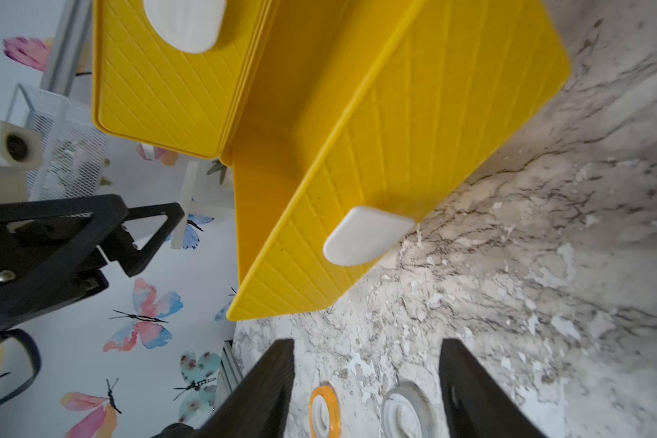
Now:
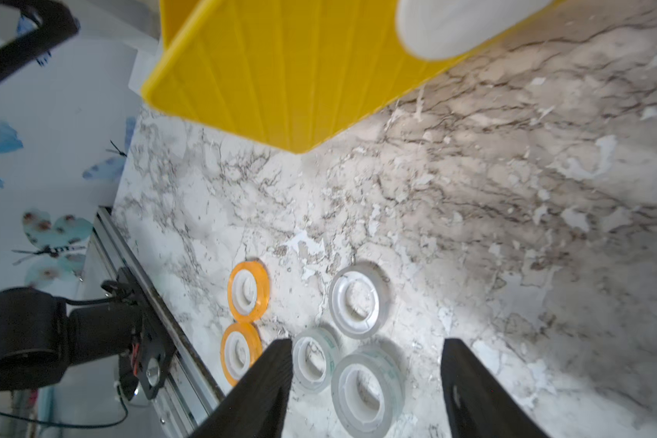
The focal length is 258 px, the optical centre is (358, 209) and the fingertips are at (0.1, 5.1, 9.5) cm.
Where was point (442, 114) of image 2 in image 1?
[436, 240]
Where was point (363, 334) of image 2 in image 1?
out of view
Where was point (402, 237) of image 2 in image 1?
[430, 355]
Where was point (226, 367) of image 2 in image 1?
out of view
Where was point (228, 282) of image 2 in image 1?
[309, 407]
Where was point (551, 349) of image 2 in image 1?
out of view
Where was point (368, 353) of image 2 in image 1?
out of view
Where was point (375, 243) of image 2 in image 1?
[410, 362]
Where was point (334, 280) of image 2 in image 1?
[384, 402]
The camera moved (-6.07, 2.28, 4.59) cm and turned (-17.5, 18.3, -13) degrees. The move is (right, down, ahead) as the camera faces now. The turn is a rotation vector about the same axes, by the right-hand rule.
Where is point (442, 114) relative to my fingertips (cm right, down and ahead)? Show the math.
In image 1: (436, 240)
Lens distortion: small
Without the rotation = (436, 240) rotated by (17.5, -18.3, 13) degrees = (352, 168)
Parallax in x = 352 - 442 = -90 px
Pixels from centre = 352 - 358 = -6 px
Depth = (focal length * move right - pixels from centre * move ahead) / parallax = (258 * (-6.07) - (-6) * 4.59) / (-90) = (-1566.06 - (-27.54)) / (-90) = -1538.52 / (-90) = 17.1 cm
Right of the camera ~ 5.5 cm
Down from the camera ~ -5.9 cm
Offset = (right, down, depth) - fingertips = (5.5, -5.9, 17.1) - (0.1, 5.1, 9.5) = (5.4, -11.0, 7.6) cm
Between the fingers? no
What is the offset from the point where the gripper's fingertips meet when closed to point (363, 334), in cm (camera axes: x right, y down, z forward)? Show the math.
In image 1: out of view, so can't triangulate
Estimated depth ~ 17.6 cm
Right of the camera ~ 0.3 cm
Down from the camera ~ 7.9 cm
Offset = (right, down, depth) - fingertips = (0.3, 7.9, 17.6) - (0.1, 5.1, 9.5) = (0.2, 2.8, 8.1) cm
Between the fingers? no
